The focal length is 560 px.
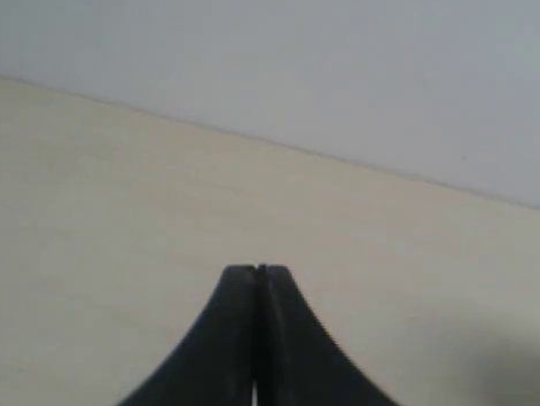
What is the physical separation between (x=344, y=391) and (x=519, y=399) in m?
0.46

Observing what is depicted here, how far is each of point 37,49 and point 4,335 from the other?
0.33 m

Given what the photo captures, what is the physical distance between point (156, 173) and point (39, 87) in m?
0.19

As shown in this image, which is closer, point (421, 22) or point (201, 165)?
point (421, 22)

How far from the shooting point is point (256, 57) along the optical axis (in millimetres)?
574

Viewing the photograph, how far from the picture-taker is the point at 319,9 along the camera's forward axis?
52.7 cm

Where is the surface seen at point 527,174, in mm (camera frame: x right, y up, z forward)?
(290, 33, 648)

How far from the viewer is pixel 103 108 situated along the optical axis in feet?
2.09

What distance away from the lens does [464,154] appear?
2.091 ft

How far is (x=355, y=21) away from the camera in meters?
0.53

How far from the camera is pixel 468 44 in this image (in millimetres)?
539

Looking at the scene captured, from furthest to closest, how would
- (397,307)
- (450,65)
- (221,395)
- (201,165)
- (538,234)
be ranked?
(538,234)
(201,165)
(450,65)
(397,307)
(221,395)

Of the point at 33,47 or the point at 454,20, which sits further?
the point at 33,47

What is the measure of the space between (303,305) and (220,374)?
0.083 ft

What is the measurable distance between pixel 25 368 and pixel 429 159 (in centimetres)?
46.0

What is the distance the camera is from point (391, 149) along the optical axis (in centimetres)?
64.4

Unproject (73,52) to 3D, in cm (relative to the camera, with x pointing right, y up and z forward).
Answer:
(-21.1, 16.2, 59.5)

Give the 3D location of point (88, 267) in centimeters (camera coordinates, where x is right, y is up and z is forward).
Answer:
(-15.0, -5.3, 47.0)

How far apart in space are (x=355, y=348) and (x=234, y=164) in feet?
0.78

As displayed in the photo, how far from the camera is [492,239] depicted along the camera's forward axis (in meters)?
0.62

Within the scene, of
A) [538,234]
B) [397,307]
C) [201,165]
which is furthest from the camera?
[538,234]

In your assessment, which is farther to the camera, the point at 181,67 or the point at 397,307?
the point at 181,67

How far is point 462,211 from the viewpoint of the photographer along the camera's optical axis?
0.65 metres
